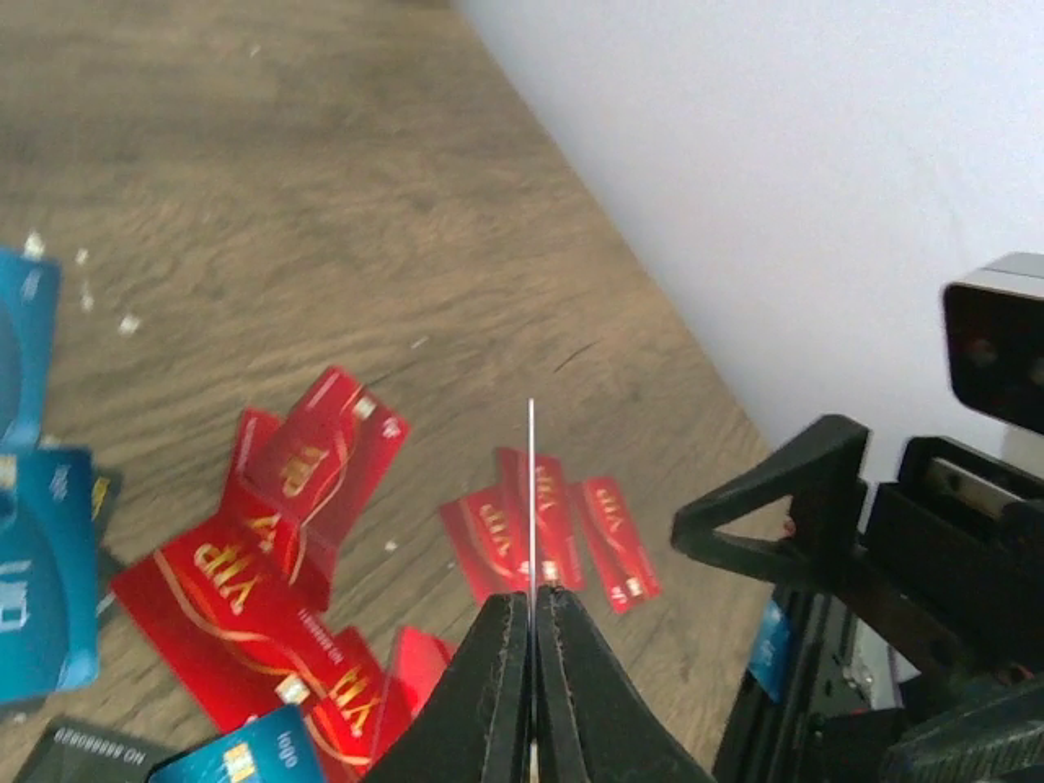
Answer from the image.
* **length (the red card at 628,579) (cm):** 8.6
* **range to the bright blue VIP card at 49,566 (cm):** 21.4
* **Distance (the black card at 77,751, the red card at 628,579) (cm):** 29.7
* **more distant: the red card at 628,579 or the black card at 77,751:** red card
